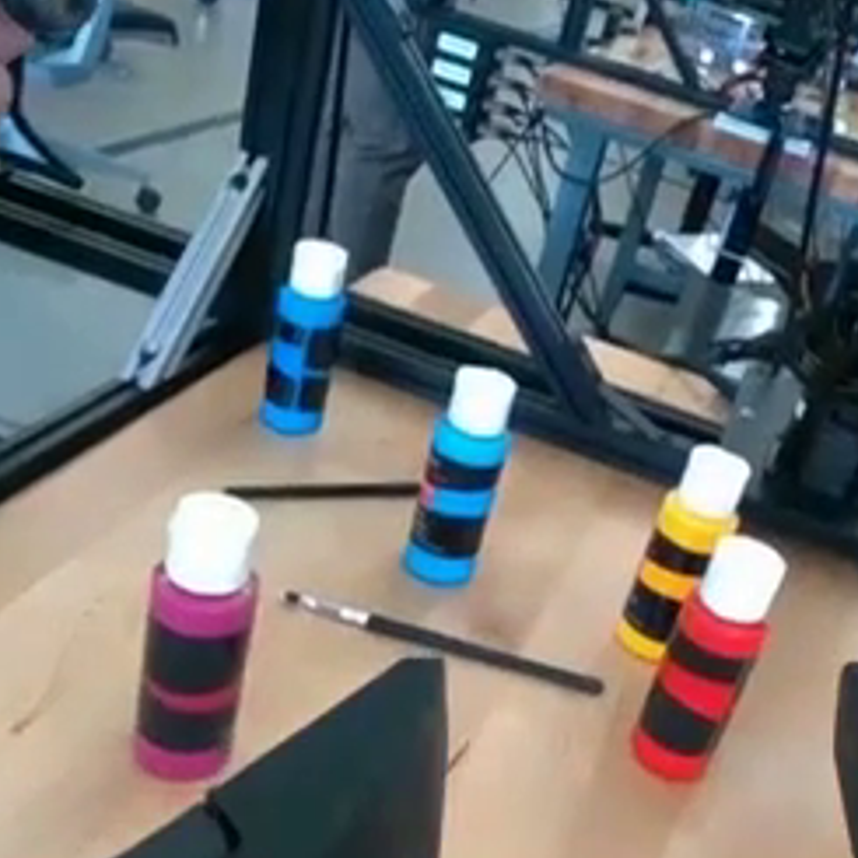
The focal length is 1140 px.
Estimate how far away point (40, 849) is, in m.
0.35
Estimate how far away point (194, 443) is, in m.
0.58
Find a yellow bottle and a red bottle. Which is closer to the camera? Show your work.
Yellow bottle: pixel (688, 509), depth ≈ 48.8 cm
Red bottle: pixel (712, 653), depth ≈ 42.8 cm
Comparison: 42.8 < 48.8
Closer to the camera: red bottle
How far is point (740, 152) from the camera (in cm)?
179.1
